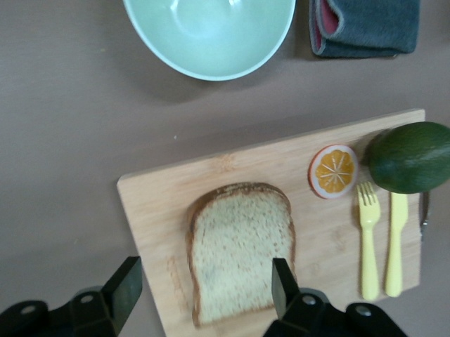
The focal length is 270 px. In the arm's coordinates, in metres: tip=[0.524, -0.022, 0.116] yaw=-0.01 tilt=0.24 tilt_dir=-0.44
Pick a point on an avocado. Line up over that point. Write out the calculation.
Avocado: pixel (411, 156)
Spot straight below the gripper: (192, 215)
Offset right in the image ≈ 0.192 m
Offset up in the image ≈ 0.051 m
Image right, in the arm's axes = (cos(yaw), sin(yaw)) = (cos(-0.01), sin(-0.01)) = (1.000, -0.010)
Image up, in the arm's axes = (-sin(yaw), cos(yaw)) = (0.010, 1.000)
Move = offset right × image right + offset up × image up = 0.192 × (1.000, -0.010) + 0.051 × (0.010, 1.000) = (0.193, 0.049) m
New position = tip + move = (0.524, -0.022) + (0.193, 0.049) = (0.717, 0.027) m
Distance to move = √(0.193² + 0.049²) = 0.199 m
Lined up before moving (within 0.02 m)? 0.199 ≥ 0.02, so no
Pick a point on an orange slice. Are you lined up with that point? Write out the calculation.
Orange slice: pixel (334, 170)
Spot straight below the gripper: (192, 215)
Offset right in the image ≈ 0.149 m
Offset up in the image ≈ 0.029 m
Image right, in the arm's axes = (cos(yaw), sin(yaw)) = (cos(-0.01), sin(-0.01)) = (1.000, -0.010)
Image up, in the arm's axes = (-sin(yaw), cos(yaw)) = (0.010, 1.000)
Move = offset right × image right + offset up × image up = 0.149 × (1.000, -0.010) + 0.029 × (0.010, 1.000) = (0.149, 0.028) m
New position = tip + move = (0.524, -0.022) + (0.149, 0.028) = (0.673, 0.006) m
Distance to move = √(0.149² + 0.028²) = 0.152 m
Lined up (within 0.02 m)? 0.152 ≥ 0.02, so no
